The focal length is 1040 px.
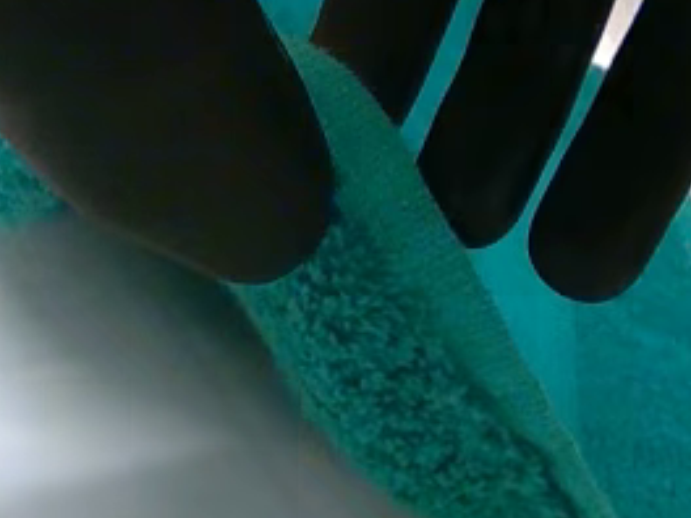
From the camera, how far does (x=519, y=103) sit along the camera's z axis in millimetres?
135

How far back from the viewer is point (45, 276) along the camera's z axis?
8.72 inches

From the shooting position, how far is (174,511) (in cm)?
18.9

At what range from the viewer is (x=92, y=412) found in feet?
0.653

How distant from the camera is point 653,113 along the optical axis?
5.10 inches
